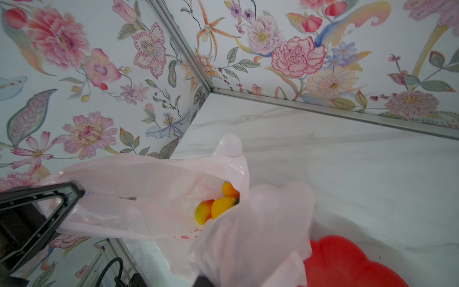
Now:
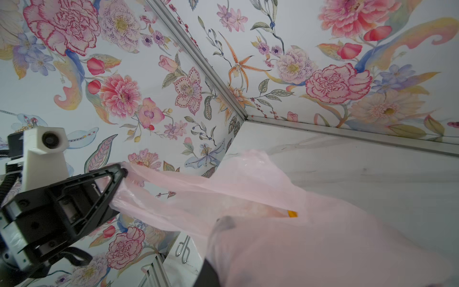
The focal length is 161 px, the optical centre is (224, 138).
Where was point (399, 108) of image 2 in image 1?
[341, 83]
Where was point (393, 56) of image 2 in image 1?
[343, 33]
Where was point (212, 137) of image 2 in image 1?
[176, 107]
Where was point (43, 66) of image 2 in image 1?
out of view
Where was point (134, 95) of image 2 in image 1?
[80, 42]
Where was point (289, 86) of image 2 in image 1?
[257, 57]
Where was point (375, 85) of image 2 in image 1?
[327, 61]
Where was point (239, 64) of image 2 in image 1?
[209, 26]
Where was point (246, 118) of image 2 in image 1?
[212, 90]
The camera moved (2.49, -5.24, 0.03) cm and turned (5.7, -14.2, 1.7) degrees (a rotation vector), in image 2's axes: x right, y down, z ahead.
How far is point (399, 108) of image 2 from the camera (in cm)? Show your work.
In image 1: (341, 83)
Lens distortion: small, but non-square pixels can throw off triangulation
Depth: about 38.8 cm
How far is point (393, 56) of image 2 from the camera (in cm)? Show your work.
In image 1: (343, 33)
Lens distortion: small, but non-square pixels can throw off triangulation
Depth: about 31.5 cm
